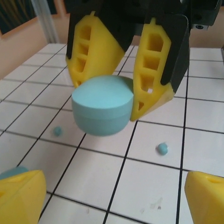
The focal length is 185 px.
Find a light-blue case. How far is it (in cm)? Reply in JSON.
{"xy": [102, 105], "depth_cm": 10.8}
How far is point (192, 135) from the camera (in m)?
0.366
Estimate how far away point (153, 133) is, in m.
0.382
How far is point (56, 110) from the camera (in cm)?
47.3
